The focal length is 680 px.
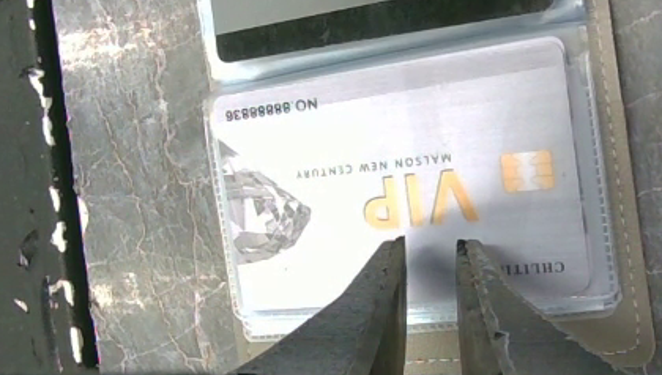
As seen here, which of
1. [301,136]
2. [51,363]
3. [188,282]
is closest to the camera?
[301,136]

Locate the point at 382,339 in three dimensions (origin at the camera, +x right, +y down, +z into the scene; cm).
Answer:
(0.7, 2.0, 9.1)

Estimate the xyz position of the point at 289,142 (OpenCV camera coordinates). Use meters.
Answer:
(-0.009, -0.011, 0.167)

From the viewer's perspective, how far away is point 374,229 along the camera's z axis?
15.9 centimetres

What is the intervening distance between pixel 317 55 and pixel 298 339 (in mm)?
88

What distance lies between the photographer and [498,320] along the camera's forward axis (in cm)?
9.3

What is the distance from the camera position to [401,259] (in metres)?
0.127

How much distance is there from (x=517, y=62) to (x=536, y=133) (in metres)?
0.016

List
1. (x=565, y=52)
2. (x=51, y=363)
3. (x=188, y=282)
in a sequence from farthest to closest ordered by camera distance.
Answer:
(x=51, y=363), (x=188, y=282), (x=565, y=52)

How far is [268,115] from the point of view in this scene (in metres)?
0.169

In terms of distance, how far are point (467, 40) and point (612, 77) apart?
3.2 centimetres

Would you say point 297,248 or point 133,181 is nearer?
point 297,248

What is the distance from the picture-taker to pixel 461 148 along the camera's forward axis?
0.487 feet

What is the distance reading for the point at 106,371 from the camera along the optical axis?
22.1cm

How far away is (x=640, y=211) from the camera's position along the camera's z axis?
0.140 metres

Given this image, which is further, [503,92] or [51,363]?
[51,363]

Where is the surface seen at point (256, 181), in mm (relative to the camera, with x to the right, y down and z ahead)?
(-18, -1, 172)

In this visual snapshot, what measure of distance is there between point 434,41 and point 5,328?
17.7cm

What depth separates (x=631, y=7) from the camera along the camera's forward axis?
0.451ft

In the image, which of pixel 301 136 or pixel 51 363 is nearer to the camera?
pixel 301 136

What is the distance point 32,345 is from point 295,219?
0.389 ft

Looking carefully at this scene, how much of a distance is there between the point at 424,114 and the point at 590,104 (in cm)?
3.6

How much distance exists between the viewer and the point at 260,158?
170 mm
